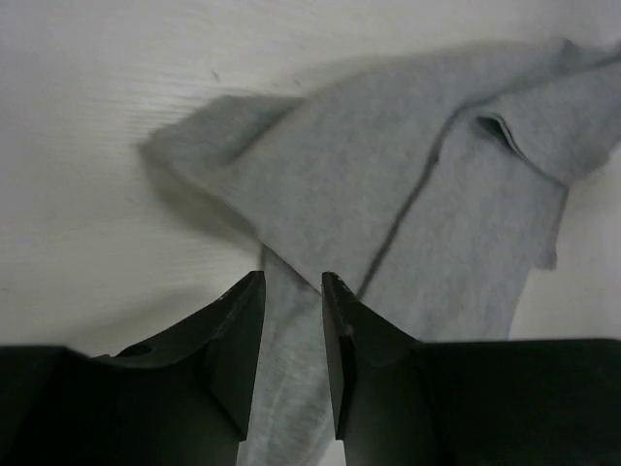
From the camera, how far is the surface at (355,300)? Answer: ~10.7 cm
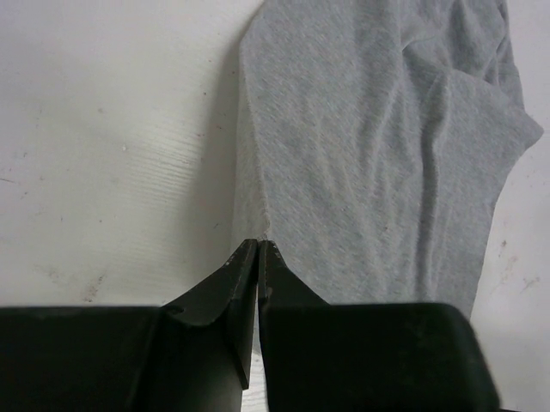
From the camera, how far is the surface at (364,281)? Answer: ~29.1 cm
